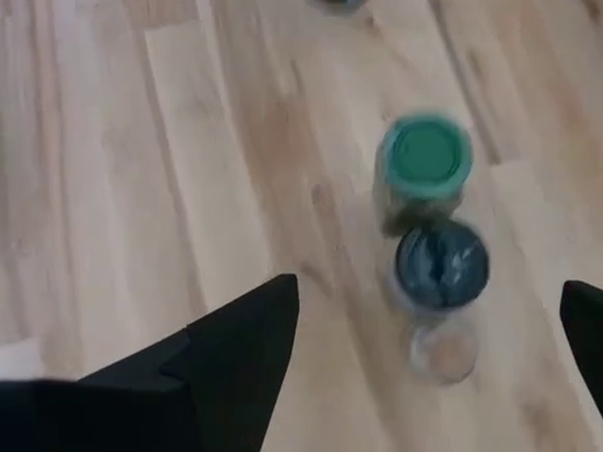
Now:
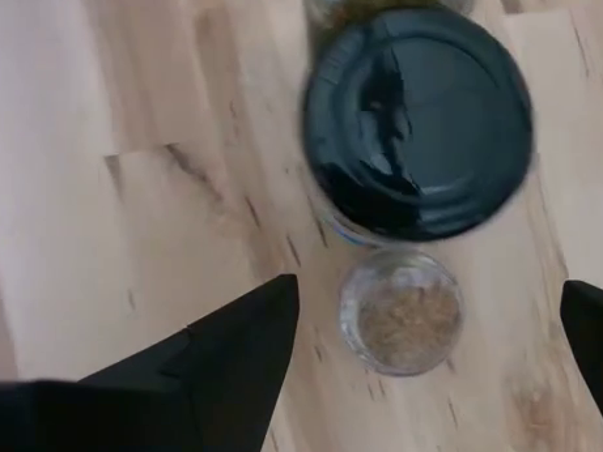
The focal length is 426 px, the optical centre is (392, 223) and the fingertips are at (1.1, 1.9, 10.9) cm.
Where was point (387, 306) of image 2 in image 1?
[435, 343]
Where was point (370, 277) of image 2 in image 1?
[425, 329]
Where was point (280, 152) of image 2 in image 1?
[363, 261]
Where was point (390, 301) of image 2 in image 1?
[436, 340]
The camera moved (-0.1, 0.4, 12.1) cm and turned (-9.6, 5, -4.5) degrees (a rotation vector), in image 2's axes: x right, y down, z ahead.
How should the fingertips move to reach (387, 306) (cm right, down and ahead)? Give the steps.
Match in image 1: (435, 343)
Lens distortion: small
Without the rotation = (435, 343) rotated by (9.6, -5, 4.5) degrees = (390, 270)
Parallax in y = 270 - 306 = -36 px
Pixels from centre = 270 - 223 = 47 px
Depth = (focal length · move down - pixels from centre · move ahead) / parallax = (426 · 0.4 - 47 · 12.1) / (-36) = (170.4 - 568.7) / (-36) = -398.3 / (-36) = 11.1 cm
Right of the camera = (x - centre x) · depth / focal length = (387 - 392) · 11.1 / 426 = -0.1 cm
Down from the camera = (y - centre y) · depth / focal length = (306 - 223) · 11.1 / 426 = 2.2 cm
From the fingertips = (right, down, depth) - fingertips = (-0.1, 2.2, 11.1) - (1.1, 1.9, 10.9) = (-1.2, 0.3, 0.2) cm
Between the fingers? yes
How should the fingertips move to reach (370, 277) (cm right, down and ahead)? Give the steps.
Match in image 1: (425, 329)
Lens distortion: small, but the point shifts too little to triangulate reliably
Depth by eye ≈ 12.0 cm
Right of the camera = (x - centre x) · depth / focal length = (370 - 392) · 12.0 / 426 = -0.6 cm
Down from the camera = (y - centre y) · depth / focal length = (277 - 223) · 12.0 / 426 = 1.5 cm
From the fingertips = (right, down, depth) - fingertips = (-0.6, 1.5, 12.0) - (1.1, 1.9, 10.9) = (-1.7, -0.4, 1.1) cm
Between the fingers? maybe
